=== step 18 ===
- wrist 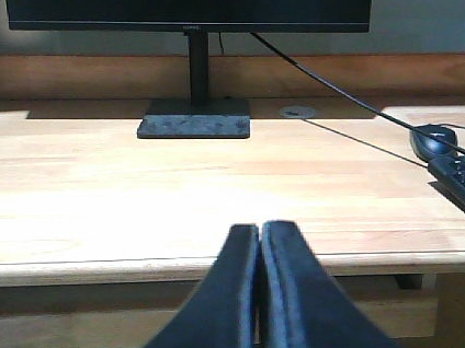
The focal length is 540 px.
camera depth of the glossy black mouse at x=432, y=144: 0.74 metres
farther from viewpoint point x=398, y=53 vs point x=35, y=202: Point x=398, y=53
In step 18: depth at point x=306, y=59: 0.99 metres
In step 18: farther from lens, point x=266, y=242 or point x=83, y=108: Point x=83, y=108
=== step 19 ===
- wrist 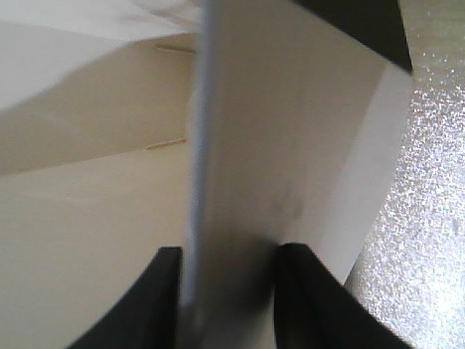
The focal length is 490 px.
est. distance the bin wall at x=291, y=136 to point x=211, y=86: 0.04 metres
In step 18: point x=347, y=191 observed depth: 0.67 metres
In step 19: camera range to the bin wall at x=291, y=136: 0.12 metres
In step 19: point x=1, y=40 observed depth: 0.36 metres
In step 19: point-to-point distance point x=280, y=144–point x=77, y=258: 0.24 metres
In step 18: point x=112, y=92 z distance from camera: 1.00 metres
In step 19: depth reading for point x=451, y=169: 0.56 metres
